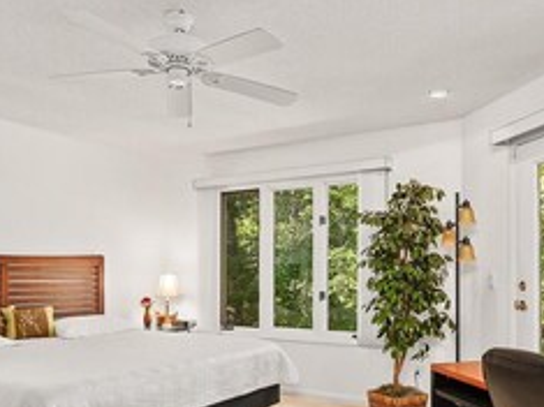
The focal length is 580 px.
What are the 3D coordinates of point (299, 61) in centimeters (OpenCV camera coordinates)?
(18, -81, 353)

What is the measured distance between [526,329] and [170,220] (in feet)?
12.9

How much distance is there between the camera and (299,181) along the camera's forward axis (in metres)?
5.59

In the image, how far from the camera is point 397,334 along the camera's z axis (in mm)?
4268

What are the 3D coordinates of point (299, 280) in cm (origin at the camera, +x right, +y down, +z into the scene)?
(29, 78, 554)

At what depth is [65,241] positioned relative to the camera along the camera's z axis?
5.43 meters

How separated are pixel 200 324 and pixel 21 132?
2.50 meters

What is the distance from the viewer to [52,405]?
262 centimetres

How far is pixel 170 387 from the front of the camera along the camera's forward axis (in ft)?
10.8

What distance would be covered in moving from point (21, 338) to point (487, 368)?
12.5 feet

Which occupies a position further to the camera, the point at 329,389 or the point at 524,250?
the point at 329,389

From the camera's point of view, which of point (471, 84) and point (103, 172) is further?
point (103, 172)

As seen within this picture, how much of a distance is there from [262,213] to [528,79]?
2842 millimetres

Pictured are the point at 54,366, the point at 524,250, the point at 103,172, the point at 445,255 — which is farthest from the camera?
the point at 103,172

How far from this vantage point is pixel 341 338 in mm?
5147

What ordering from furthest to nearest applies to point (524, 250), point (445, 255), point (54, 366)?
point (445, 255) → point (524, 250) → point (54, 366)

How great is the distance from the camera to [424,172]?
192 inches

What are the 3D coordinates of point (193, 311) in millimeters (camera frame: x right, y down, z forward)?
(-817, 1191, 6164)

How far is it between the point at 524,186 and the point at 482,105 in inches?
30.9

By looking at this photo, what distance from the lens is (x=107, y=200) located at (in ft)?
19.2

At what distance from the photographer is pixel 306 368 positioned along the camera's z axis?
535 cm

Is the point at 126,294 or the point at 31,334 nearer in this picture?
the point at 31,334

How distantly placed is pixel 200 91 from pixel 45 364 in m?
2.05
